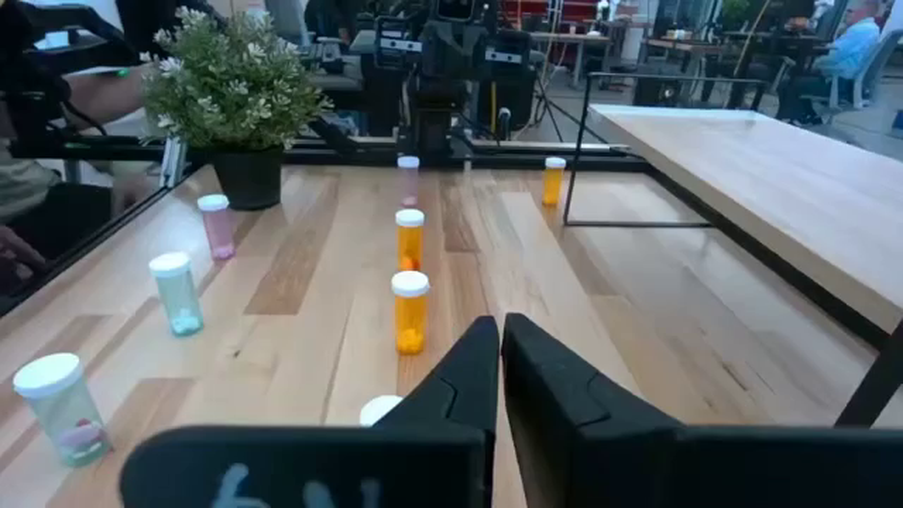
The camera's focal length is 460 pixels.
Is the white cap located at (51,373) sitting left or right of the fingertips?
The answer is left.
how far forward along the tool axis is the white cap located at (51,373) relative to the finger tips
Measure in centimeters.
10.0 cm or so.
